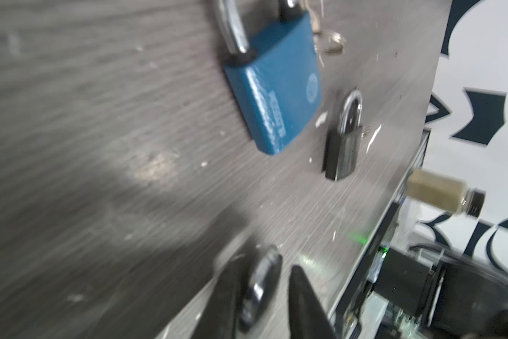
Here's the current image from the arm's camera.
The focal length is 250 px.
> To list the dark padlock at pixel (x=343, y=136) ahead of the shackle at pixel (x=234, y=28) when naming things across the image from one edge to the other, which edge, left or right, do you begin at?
right
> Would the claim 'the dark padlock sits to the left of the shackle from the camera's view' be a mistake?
yes
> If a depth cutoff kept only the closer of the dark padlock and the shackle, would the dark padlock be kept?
no
